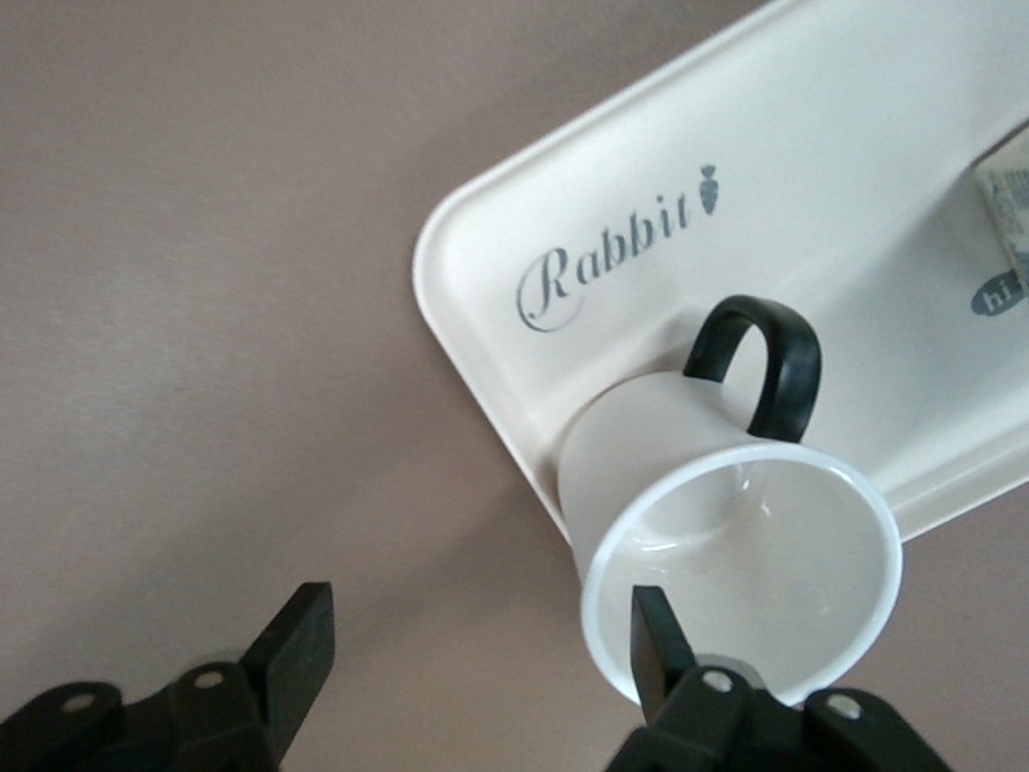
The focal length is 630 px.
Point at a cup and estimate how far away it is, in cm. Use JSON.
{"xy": [769, 542], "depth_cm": 24.9}
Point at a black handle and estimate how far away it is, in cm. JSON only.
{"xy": [791, 377], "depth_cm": 17.2}
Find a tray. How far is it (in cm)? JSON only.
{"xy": [788, 164], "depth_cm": 22.4}
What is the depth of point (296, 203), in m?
0.220
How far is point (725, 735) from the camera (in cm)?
9.6
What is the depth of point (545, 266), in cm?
23.0
